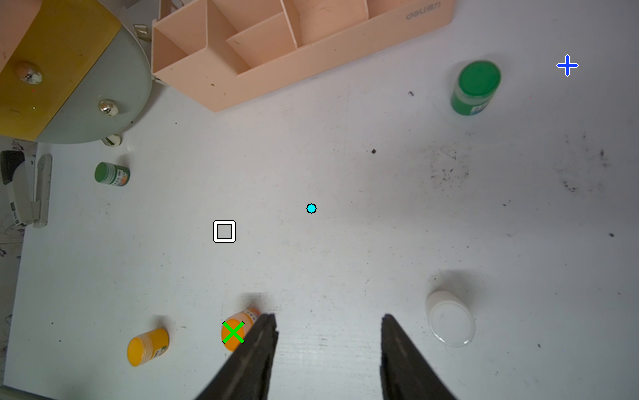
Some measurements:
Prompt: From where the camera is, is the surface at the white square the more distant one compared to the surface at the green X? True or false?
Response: true

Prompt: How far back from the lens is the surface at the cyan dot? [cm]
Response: 26.8 cm

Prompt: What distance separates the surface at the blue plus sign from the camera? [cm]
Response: 20.2 cm

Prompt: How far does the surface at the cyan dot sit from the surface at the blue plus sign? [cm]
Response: 27.3 cm

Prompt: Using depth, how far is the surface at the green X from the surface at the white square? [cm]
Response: 12.0 cm

